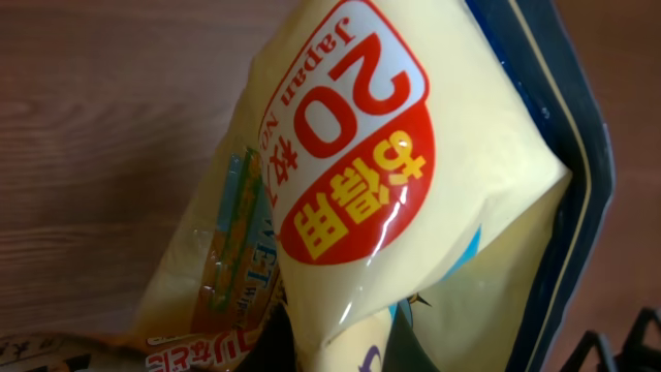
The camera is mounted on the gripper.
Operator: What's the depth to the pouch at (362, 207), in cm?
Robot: About 7.0 centimeters.
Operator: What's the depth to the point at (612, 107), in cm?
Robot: About 63.7 centimeters.
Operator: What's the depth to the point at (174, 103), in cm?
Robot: About 36.8 centimeters.
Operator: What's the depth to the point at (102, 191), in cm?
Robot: About 34.8 centimeters.
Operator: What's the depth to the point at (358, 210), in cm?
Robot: About 7.0 centimeters.
